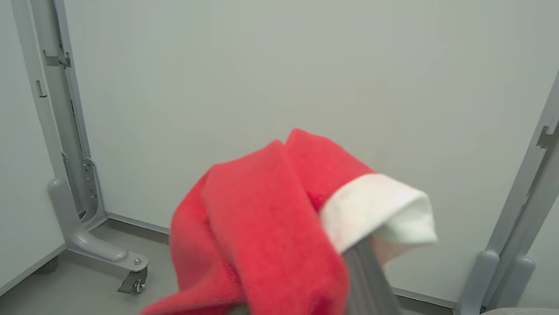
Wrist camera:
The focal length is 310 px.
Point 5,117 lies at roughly 61.7cm from the camera.
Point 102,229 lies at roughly 94.6cm from the camera.
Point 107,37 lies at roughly 72.4cm from the camera.
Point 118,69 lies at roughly 74.3cm from the camera.
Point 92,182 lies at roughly 88.5cm from the camera.
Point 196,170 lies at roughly 76.4cm from the camera.
